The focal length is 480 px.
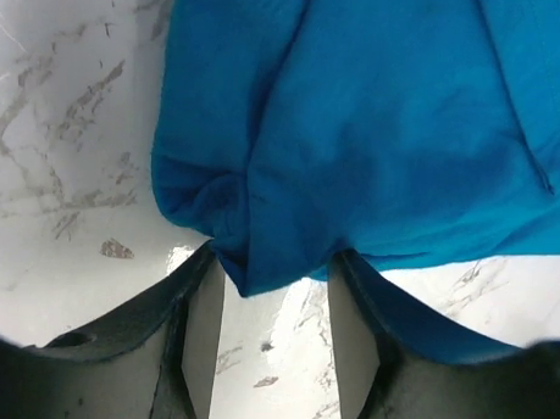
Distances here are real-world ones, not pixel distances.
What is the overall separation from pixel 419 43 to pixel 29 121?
10.5cm

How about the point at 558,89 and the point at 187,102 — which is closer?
the point at 187,102

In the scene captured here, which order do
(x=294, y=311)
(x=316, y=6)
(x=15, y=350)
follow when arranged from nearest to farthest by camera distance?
(x=15, y=350) → (x=316, y=6) → (x=294, y=311)

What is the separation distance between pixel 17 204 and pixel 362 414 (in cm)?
9.9

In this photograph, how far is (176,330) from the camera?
8.4 cm

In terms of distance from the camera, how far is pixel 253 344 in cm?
19.3

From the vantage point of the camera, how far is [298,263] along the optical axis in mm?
150

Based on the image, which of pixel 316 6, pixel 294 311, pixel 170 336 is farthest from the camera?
pixel 294 311

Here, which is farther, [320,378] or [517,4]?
[320,378]

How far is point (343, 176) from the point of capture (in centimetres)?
14.6

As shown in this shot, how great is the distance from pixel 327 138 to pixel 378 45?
3.0cm

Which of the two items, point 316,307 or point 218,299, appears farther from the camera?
point 316,307

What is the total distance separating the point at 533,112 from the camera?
0.157 meters

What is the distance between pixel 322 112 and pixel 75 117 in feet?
0.216

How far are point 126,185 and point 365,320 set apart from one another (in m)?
0.078

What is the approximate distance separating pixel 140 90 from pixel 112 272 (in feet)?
0.198

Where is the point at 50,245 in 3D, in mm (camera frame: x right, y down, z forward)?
(-65, 10, 135)

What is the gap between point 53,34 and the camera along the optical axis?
103 millimetres

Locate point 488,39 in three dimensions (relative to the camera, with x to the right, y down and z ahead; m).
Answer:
(0.062, -0.051, 0.140)

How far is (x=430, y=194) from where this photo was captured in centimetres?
15.6

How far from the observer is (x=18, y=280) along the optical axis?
0.138 m

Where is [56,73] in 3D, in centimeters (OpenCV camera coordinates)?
(-5.1, -3.1, 10.8)

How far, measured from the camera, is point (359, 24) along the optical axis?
0.411 feet
